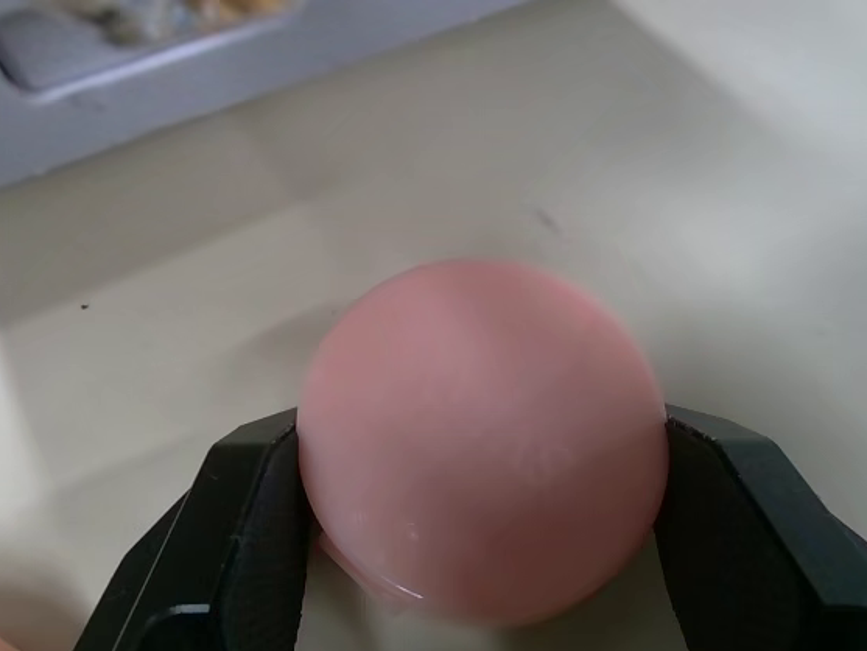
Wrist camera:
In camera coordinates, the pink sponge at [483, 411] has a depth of 9 cm.
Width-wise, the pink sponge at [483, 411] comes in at 5 cm.
